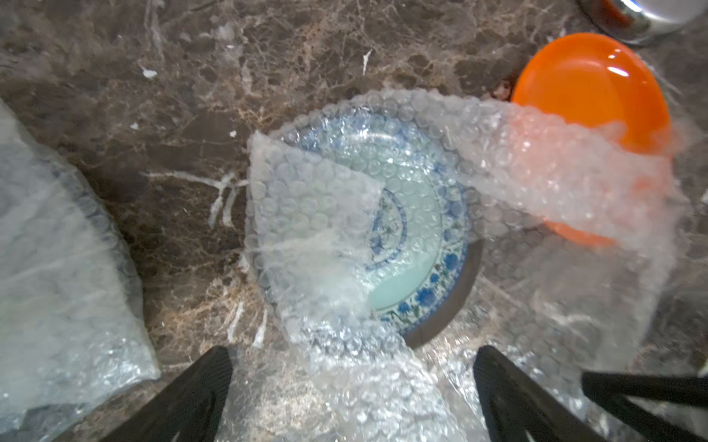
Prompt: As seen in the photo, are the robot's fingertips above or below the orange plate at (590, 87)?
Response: Below.

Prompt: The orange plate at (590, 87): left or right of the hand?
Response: Right.

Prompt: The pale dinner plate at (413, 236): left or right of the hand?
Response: Right.

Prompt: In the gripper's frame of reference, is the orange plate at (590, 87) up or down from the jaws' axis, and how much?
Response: Up: 9 centimeters.

